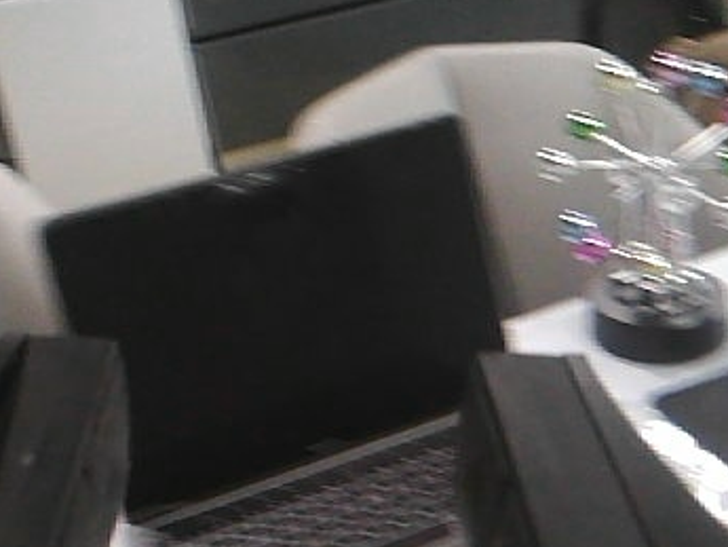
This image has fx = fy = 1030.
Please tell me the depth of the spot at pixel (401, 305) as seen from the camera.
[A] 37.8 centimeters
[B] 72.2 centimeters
B

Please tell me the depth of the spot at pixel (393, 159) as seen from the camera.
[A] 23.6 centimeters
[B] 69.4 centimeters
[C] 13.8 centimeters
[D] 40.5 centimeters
B

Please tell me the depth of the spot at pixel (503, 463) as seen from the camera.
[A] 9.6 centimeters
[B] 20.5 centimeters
A

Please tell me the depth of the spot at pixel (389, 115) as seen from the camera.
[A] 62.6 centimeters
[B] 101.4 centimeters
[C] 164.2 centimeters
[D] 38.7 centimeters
B

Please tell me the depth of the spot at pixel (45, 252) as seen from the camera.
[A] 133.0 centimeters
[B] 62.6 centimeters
B

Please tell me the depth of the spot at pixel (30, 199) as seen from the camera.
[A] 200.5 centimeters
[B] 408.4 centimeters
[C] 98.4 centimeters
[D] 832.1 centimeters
C

